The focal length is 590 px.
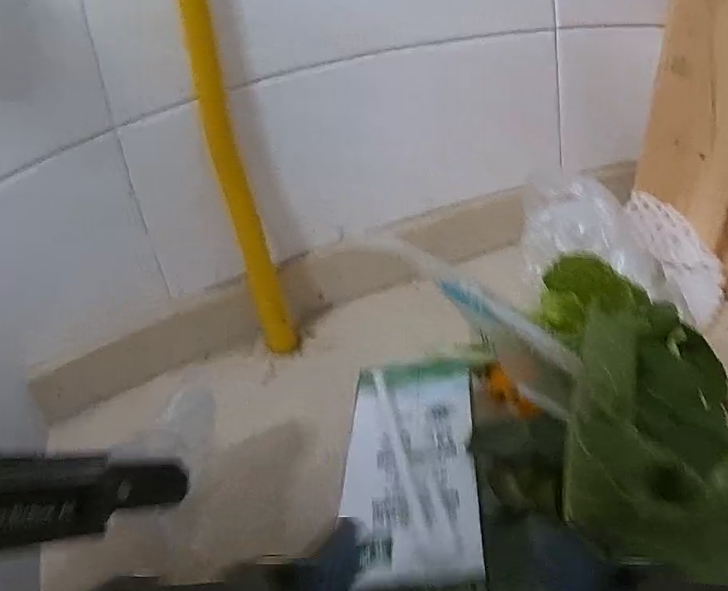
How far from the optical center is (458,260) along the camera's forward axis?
450mm

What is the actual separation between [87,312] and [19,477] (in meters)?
0.261

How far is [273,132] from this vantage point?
381 millimetres

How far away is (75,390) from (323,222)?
0.697 ft

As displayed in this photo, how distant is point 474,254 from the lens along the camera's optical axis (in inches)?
17.89

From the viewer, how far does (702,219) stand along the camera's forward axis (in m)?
0.346

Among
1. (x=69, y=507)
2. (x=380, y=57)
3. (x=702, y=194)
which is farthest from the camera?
(x=380, y=57)

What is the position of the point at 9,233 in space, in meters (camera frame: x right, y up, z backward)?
(-0.234, 0.049, -0.340)

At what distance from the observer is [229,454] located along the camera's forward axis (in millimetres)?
315

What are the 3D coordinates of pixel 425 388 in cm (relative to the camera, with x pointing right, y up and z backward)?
(2.8, -4.2, -26.5)

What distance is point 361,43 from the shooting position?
0.374 m

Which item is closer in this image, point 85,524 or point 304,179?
point 85,524

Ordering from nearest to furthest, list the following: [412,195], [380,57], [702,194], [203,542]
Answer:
[203,542], [702,194], [380,57], [412,195]

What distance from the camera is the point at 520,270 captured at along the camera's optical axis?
42.7cm

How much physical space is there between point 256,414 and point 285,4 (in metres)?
0.255

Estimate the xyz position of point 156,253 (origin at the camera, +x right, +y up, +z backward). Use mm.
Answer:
(-140, 32, -385)

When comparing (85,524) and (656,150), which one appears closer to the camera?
(85,524)

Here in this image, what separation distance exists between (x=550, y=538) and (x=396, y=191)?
34.2 centimetres

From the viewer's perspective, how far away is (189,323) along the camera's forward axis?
1.308 ft

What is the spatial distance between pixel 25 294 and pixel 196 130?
0.158 m

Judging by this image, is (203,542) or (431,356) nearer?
(203,542)

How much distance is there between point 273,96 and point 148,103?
81 millimetres

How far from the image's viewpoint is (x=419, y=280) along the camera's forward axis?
1.441ft
